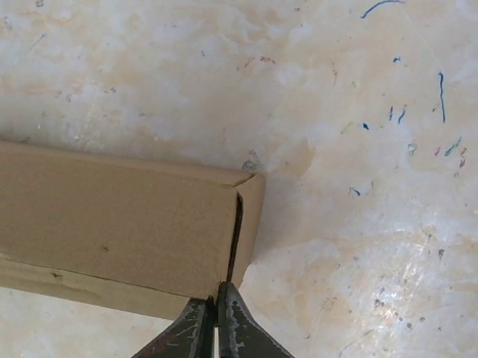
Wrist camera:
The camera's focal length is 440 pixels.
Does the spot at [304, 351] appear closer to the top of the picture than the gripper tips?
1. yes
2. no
2.
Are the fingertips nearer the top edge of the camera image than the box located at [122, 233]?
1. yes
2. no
2.
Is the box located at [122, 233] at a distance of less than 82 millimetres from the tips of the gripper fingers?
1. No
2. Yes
2.
